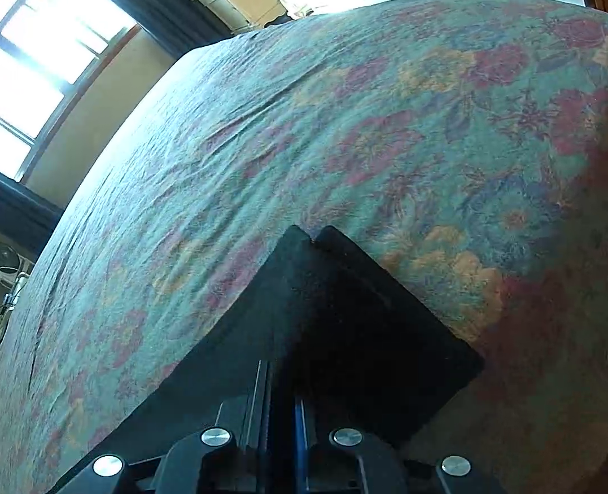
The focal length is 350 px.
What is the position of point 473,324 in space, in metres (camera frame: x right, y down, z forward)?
(0.077, 0.033, 0.141)

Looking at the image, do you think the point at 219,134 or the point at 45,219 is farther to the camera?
the point at 45,219

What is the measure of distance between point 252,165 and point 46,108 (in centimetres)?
330.8

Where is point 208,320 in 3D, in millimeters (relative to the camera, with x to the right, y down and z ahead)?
(-73, 56, 256)

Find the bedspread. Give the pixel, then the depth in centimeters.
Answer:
(396, 114), 25.0 centimeters

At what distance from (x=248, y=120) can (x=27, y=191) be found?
313.8 centimetres

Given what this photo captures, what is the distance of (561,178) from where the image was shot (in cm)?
14.5

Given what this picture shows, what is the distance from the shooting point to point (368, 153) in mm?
245

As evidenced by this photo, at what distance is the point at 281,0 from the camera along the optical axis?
175.0cm

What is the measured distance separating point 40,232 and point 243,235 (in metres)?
3.25

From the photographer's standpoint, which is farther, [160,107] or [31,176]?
[31,176]

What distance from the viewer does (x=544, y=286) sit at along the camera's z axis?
0.13 meters

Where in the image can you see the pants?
(339,312)

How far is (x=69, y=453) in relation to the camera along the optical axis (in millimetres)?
301

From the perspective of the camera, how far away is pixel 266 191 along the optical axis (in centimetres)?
29.9

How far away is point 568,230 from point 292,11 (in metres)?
2.30

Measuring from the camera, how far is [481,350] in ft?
0.43

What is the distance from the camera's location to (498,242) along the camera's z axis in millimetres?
153
